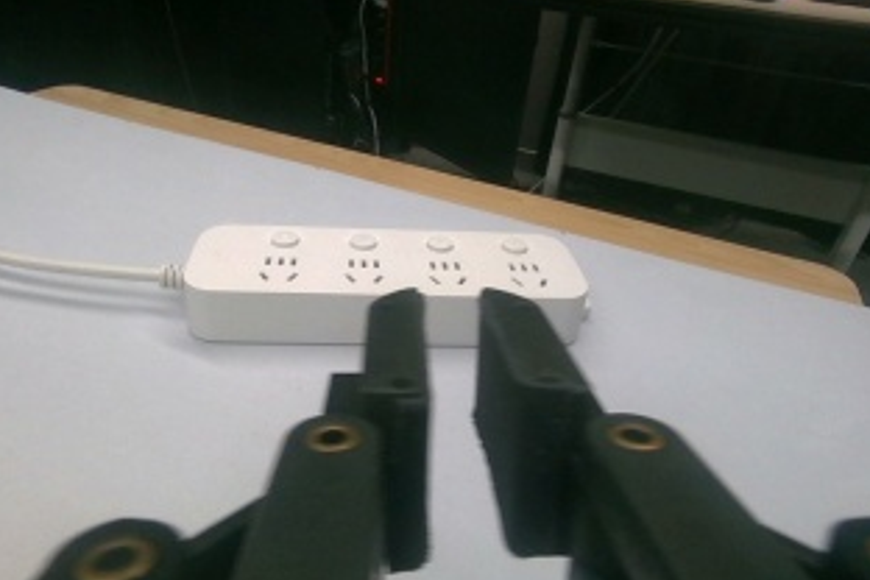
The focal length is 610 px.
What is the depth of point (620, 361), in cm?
31.1
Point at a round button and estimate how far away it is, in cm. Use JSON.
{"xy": [439, 243], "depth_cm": 33.3}
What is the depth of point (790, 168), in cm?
157.7
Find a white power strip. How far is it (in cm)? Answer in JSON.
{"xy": [283, 283], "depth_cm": 29.2}
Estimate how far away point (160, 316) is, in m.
0.314
